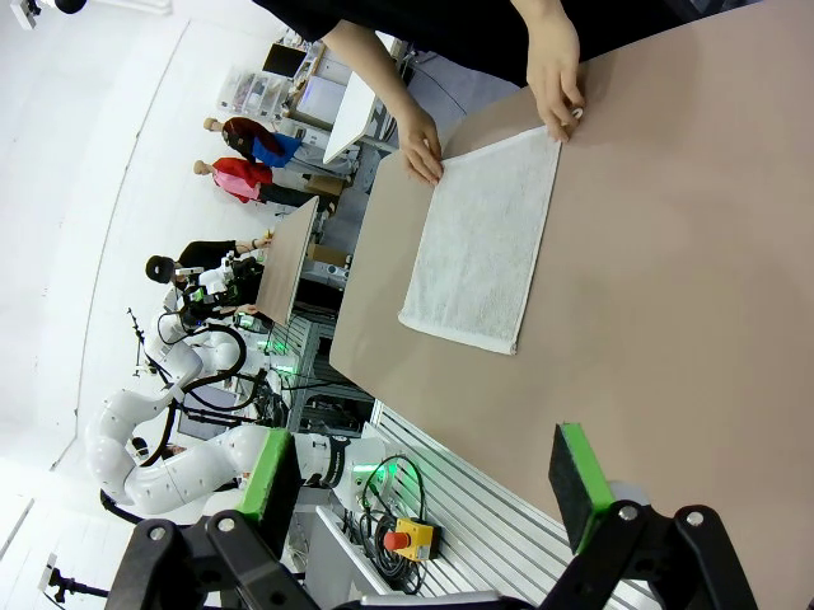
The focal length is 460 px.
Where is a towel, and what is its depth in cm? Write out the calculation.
Location: (483, 247)
Edges: (455, 340), (509, 138)
Size in pixels = √((509 − 455)² + (340 − 138)²) = 209 px
Real size ≈ 34.0 cm
Depth = focal length × real size ÷ size in pixels = 460 × 34.0 ÷ 209 = 74.8 cm
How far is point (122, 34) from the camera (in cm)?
371.9
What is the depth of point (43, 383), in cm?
372.6
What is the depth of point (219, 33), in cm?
425.2
